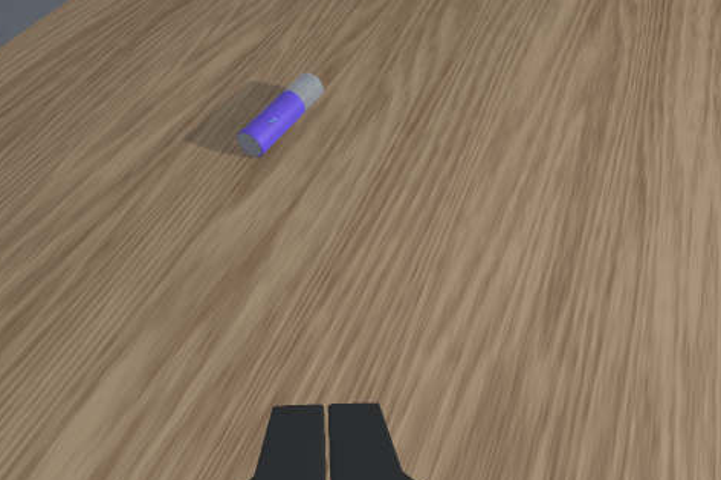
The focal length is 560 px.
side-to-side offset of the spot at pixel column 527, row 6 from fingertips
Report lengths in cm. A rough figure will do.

right by 13 cm

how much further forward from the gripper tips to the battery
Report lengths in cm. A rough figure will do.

approx. 17 cm

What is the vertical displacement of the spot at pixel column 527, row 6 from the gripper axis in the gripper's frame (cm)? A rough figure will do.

up by 5 cm

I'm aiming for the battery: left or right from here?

left

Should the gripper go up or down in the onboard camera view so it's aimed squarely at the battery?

up

